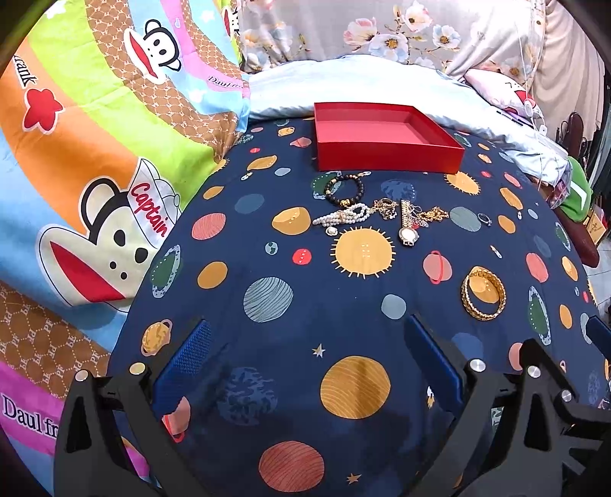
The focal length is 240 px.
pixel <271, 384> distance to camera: 162 millimeters
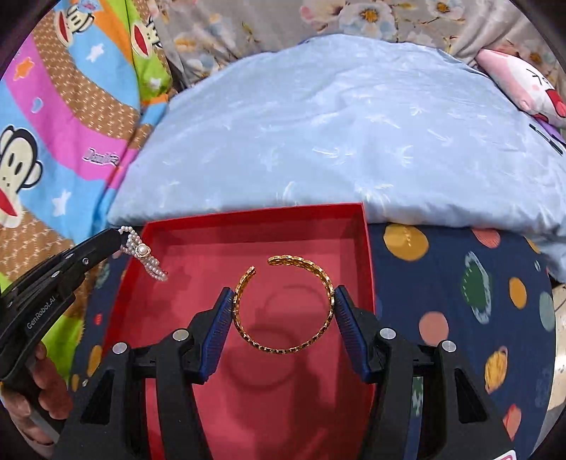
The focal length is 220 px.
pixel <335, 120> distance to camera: 277 millimeters
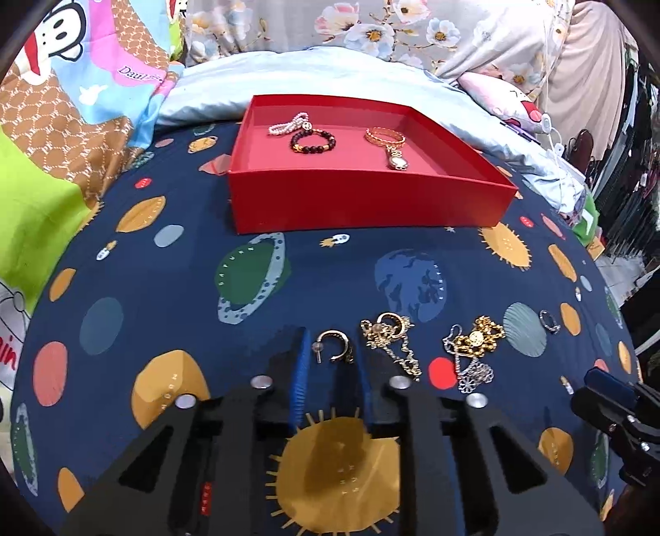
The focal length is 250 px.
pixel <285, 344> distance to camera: 124 millimeters
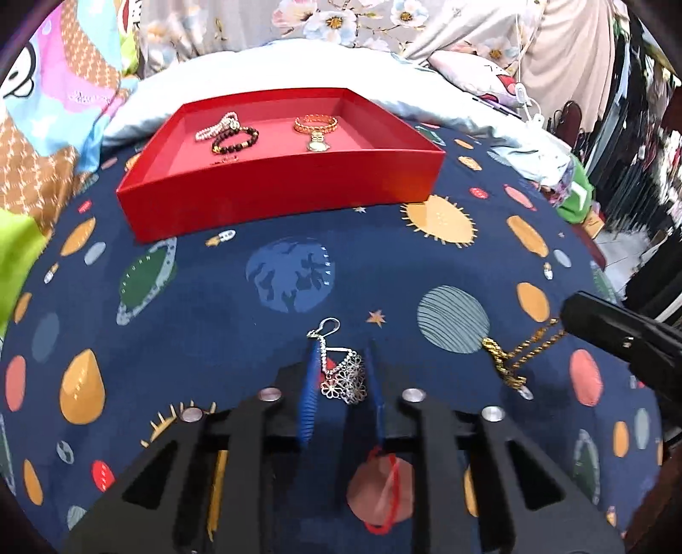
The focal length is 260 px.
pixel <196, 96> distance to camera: 302 millimeters
